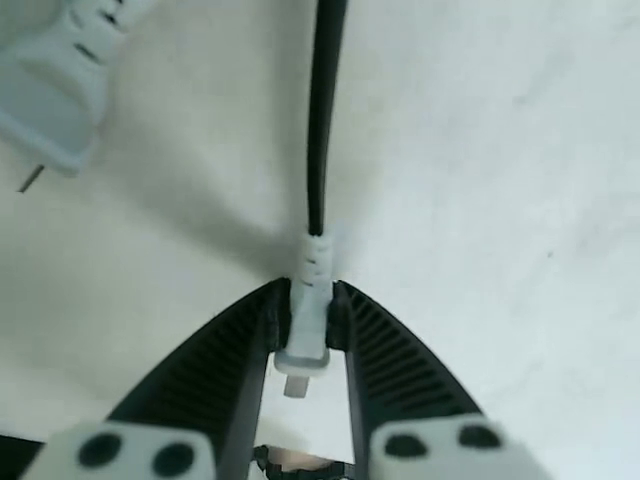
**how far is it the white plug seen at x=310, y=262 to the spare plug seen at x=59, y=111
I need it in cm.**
Approx. 6.3 centimeters.

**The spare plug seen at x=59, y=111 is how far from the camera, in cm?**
Approx. 8.5 centimeters.

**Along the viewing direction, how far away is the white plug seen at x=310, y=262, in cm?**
Approx. 11.5 centimeters.

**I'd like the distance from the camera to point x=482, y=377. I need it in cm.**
Approx. 15.2 centimeters.

